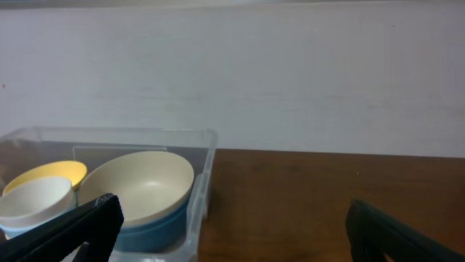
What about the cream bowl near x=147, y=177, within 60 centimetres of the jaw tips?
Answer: Yes
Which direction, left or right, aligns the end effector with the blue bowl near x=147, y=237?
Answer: Left, as far as I can tell.
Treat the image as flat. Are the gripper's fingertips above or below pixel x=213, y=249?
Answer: In the image, the gripper's fingertips are above pixel x=213, y=249.
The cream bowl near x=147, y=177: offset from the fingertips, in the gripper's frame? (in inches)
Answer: Move the gripper 5.9 inches to the left, 7.2 inches down and 11.0 inches forward.
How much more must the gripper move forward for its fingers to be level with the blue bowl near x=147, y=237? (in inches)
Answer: Looks like 5.7 inches.
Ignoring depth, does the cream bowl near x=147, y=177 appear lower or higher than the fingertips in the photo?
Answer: The cream bowl near x=147, y=177 is higher in the photo.
